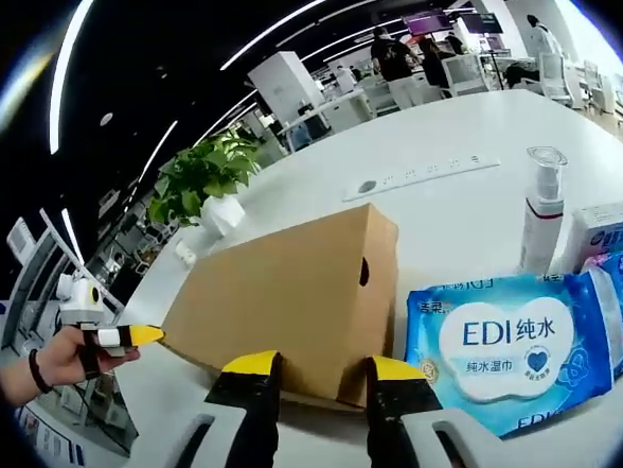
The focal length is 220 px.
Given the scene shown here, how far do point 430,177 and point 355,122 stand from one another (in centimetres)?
288.1

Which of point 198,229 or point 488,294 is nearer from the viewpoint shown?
point 488,294

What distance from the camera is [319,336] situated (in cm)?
11.3

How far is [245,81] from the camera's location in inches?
185.42

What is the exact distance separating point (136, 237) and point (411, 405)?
22.083ft

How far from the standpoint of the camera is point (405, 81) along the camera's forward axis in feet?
6.504

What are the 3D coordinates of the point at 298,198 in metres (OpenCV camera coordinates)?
(-0.033, -0.088, 0.558)

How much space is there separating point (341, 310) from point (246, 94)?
661.4 centimetres

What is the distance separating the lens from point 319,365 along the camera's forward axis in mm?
99

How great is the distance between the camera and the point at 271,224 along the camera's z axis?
0.524 m

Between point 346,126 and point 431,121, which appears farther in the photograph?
point 346,126

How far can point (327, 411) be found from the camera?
153 millimetres

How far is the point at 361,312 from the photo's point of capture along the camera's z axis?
11.7 centimetres

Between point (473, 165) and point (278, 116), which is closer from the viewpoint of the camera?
point (473, 165)

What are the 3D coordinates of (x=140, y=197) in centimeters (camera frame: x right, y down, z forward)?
(-489.1, -112.6, 498.8)

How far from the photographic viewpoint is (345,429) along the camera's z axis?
5.21 inches

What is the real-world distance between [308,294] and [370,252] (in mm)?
49

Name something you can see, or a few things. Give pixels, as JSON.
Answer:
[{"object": "bottle", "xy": [543, 215]}, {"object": "wipes pack", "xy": [511, 348]}]
